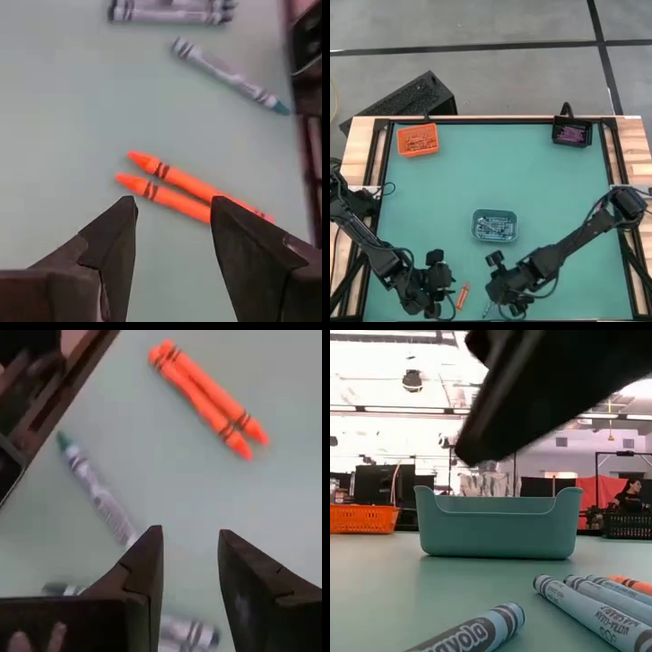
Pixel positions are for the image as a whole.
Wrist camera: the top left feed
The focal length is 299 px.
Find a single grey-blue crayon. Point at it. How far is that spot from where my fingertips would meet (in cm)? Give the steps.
Where the fingertips would meet: pixel (173, 211), depth ≈ 11.0 cm
Single grey-blue crayon: pixel (226, 77), depth ≈ 20.0 cm
Ahead = object depth − fingertip depth = 20.0 − 11.0 = 9.0 cm
Right of the fingertips ≈ 4.4 cm
Down from the fingertips ≈ -7.4 cm
Straight-line distance = √(ahead² + right² + down²) = √(9.0² + 4.4² + (-7.4)²) = 12.5 cm
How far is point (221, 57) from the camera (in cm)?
20.8
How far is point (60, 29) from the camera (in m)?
0.187
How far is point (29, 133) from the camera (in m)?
0.159
